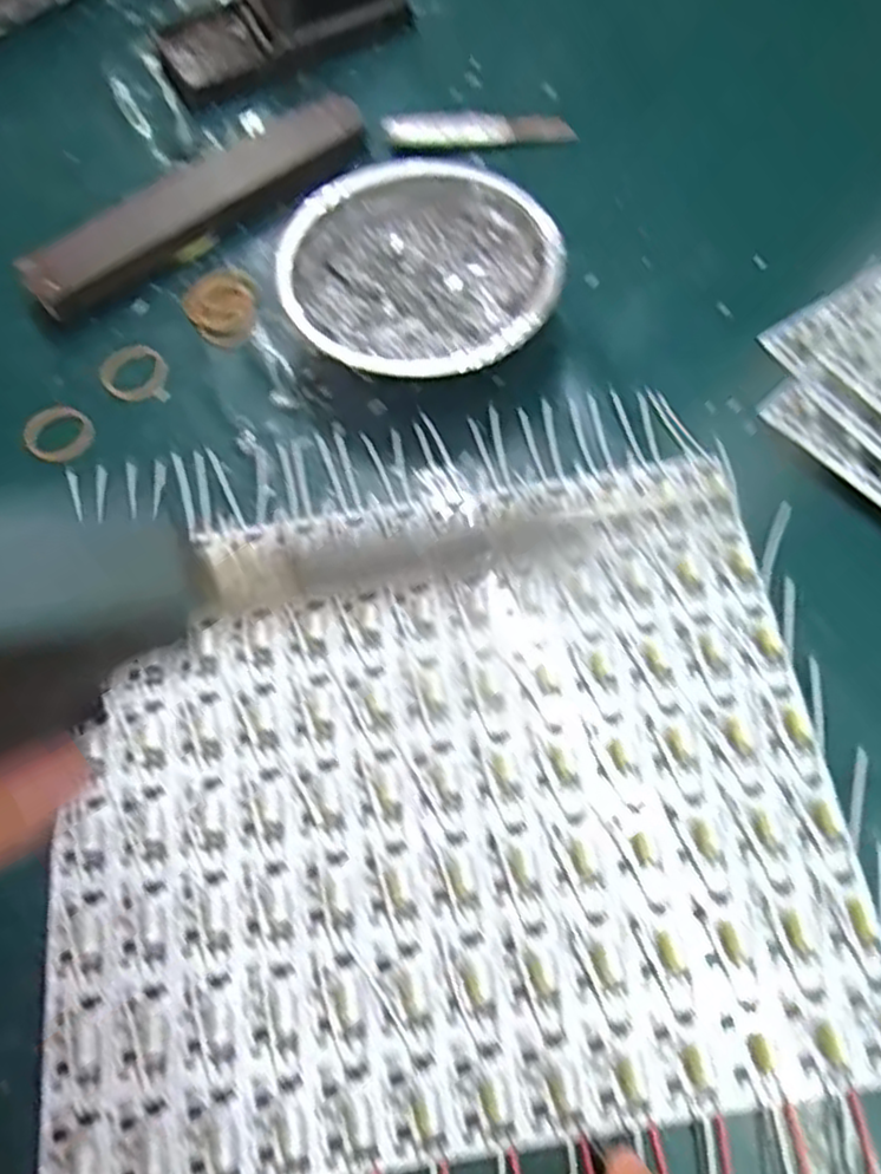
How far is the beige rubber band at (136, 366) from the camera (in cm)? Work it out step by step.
Edge pixels: (98, 373), (168, 373)
Physical size ≈ 3.4 cm
Size in the image = 168 - 98 = 70 px
Focal length ≈ 850 px
Depth = focal length · physical size / size in the image = 850 · 3.4 / 70 = 41.3 cm
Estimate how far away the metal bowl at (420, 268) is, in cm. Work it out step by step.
Edge pixels: (273, 268), (566, 268)
Physical size ≈ 14.0 cm
Size in the image = 566 - 273 = 293 px
Depth = focal length · physical size / size in the image = 850 · 14.0 / 293 = 40.6 cm
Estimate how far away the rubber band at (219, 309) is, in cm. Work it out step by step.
Edge pixels: (219, 269), (219, 347)
Physical size ≈ 3.9 cm
Size in the image = 347 - 269 = 78 px
Depth = focal length · physical size / size in the image = 850 · 3.9 / 78 = 42.5 cm
